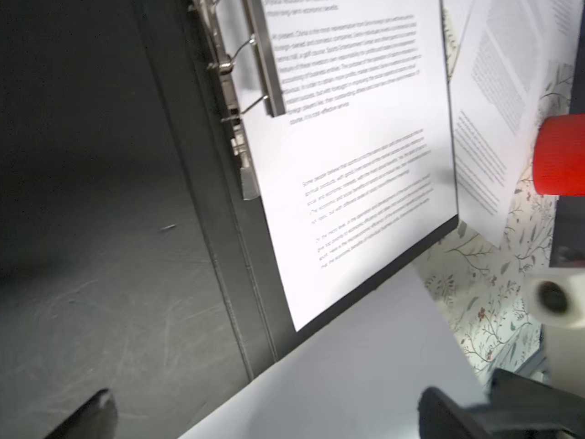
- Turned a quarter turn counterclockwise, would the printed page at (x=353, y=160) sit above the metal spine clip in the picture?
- Yes.
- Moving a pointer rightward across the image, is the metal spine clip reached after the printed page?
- No.
